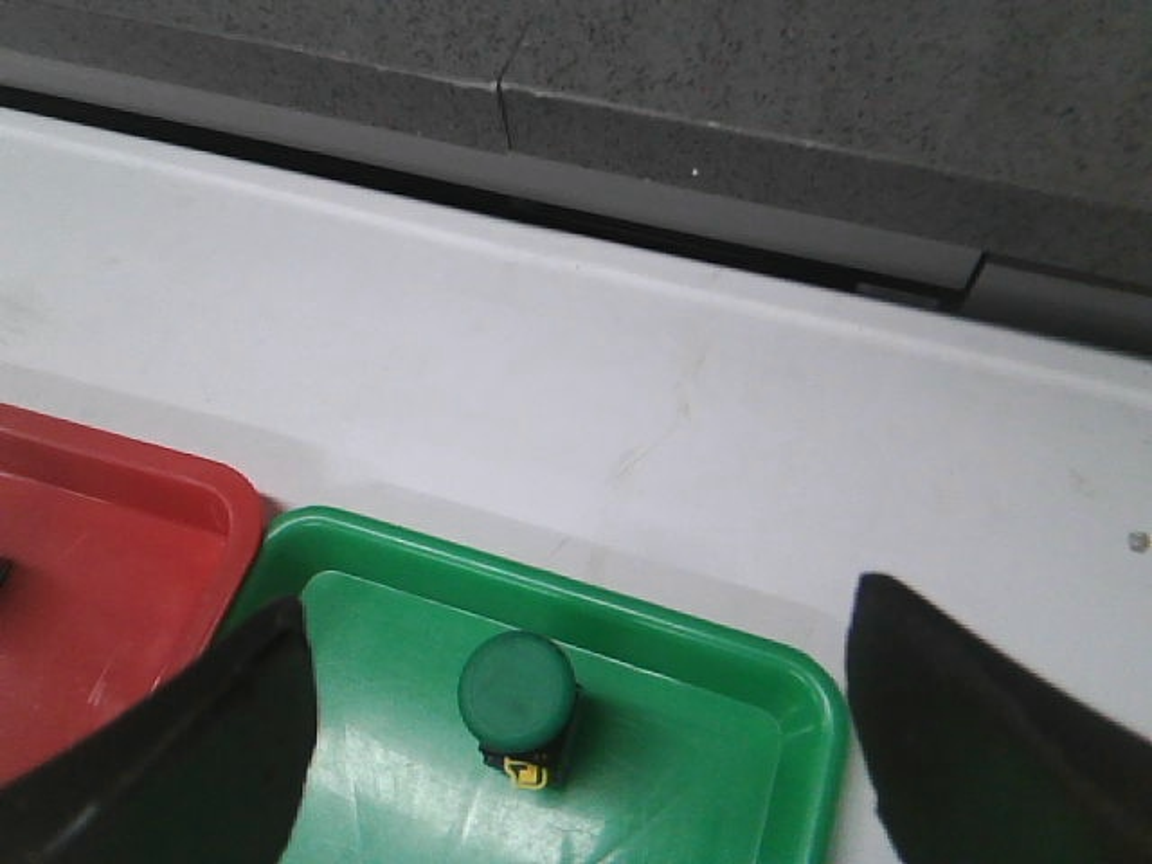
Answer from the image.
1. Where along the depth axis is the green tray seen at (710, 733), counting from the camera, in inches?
13.7
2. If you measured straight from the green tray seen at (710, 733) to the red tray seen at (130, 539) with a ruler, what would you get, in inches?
10.6
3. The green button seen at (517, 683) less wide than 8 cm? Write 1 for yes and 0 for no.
1
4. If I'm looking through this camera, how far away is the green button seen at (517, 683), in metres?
0.288
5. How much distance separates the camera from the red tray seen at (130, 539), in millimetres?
405
